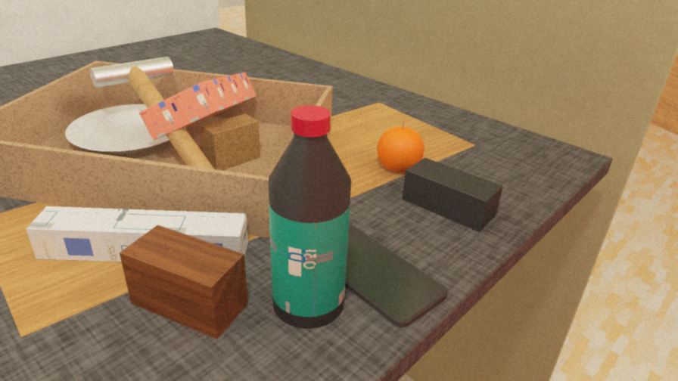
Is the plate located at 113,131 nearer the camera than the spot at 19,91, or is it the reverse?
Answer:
The plate located at 113,131
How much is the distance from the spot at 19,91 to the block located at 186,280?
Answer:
About 0.713 metres
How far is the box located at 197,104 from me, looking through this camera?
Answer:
About 0.634 metres
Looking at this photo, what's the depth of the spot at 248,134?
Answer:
About 0.691 metres
